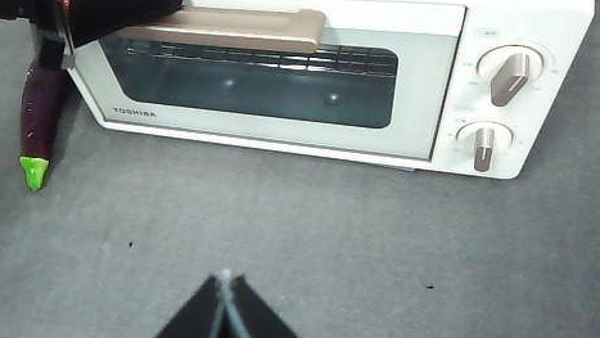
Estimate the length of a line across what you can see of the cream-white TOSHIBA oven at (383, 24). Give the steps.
True size: about 25.3 cm
Edge pixels: (148, 24), (587, 24)
Size in the image = 587 - 148 = 439 px
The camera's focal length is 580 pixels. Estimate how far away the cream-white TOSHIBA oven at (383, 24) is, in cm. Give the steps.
Depth = focal length * true size / size in the image = 580 * 25.3 / 439 = 33.4 cm
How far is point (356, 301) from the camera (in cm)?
45.1
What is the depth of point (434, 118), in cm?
41.9
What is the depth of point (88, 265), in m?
0.498
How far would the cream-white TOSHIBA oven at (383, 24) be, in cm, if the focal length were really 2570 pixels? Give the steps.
Depth = focal length * true size / size in the image = 2570 * 25.3 / 439 = 148.1 cm
